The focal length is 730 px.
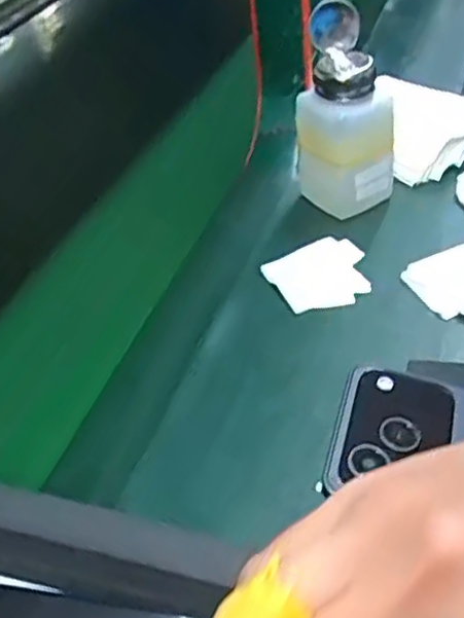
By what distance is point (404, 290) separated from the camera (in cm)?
44.2

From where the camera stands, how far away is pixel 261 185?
1.894 feet

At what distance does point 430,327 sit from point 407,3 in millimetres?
556

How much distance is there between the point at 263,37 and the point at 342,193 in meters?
0.147

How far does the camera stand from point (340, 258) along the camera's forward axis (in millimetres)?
475

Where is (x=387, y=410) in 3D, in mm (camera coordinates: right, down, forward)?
(68, 45, 315)

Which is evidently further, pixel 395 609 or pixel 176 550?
pixel 176 550

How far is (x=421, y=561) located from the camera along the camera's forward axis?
0.514 feet

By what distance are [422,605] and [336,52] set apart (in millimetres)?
390

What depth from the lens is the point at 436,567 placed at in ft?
0.510

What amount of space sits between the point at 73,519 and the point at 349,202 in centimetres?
28.9

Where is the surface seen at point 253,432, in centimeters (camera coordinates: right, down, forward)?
(1.2, 6.6, 39.1)

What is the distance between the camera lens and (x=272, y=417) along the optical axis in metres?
0.395

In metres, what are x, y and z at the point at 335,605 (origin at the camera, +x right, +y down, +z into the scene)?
(0.023, 0.067, 0.163)

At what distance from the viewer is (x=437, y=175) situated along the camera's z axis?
53.5 centimetres

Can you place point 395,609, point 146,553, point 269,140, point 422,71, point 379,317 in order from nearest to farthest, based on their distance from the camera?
point 395,609 < point 146,553 < point 379,317 < point 269,140 < point 422,71

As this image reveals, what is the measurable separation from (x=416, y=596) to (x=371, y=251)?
1.093 feet

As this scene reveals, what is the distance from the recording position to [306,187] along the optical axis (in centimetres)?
52.7

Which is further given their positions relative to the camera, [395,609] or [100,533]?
[100,533]

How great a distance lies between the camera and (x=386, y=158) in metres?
0.494

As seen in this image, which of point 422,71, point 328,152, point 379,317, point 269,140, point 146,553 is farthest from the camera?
point 422,71

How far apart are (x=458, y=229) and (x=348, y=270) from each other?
8.1 centimetres

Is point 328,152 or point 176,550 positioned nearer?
point 176,550
